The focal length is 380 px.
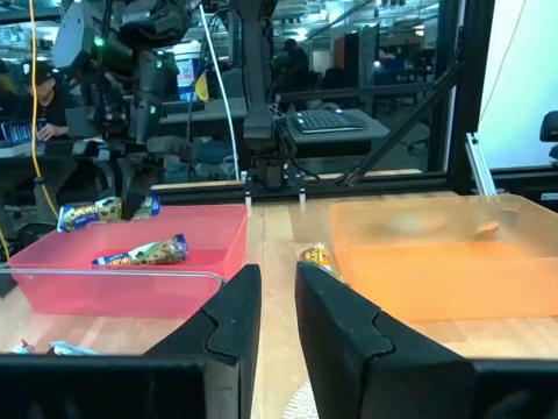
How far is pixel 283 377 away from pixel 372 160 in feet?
1.749

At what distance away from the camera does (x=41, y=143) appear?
4.891 feet

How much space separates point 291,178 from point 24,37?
244.2 cm

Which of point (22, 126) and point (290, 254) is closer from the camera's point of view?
point (290, 254)

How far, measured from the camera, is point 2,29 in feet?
7.347

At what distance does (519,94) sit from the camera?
30.39 inches

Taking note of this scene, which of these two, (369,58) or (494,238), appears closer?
(494,238)

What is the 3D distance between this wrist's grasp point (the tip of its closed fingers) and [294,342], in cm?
27.7

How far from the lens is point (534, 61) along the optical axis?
74.8 cm

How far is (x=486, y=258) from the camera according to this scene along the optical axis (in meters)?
0.507

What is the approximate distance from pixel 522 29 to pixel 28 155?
160.4cm

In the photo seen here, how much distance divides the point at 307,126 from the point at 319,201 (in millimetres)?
473

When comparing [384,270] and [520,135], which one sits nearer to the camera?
[384,270]

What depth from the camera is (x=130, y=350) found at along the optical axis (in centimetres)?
35.5

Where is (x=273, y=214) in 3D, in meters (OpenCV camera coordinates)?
(-0.011, 0.010, 0.692)

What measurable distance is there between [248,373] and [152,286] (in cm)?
35.0

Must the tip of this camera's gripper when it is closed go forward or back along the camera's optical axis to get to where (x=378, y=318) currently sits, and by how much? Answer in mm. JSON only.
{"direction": "back", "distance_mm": 38}

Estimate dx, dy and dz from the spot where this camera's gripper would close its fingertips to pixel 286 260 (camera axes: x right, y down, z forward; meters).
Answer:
(0.009, 0.050, 0.417)

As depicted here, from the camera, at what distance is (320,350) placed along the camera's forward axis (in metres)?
0.081

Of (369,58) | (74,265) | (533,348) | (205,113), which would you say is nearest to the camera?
(533,348)

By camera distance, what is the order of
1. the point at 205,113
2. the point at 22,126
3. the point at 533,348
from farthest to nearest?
the point at 22,126
the point at 205,113
the point at 533,348

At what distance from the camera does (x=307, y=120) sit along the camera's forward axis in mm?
1238

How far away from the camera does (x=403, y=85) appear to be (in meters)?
3.007

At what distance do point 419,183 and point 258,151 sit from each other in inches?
13.21

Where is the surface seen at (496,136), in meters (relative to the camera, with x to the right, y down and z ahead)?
(0.439, -0.147, 0.801)

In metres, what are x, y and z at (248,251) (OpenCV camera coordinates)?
(-0.047, 0.063, 0.555)

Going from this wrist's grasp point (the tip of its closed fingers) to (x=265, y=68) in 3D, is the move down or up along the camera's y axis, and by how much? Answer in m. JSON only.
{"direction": "up", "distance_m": 0.255}
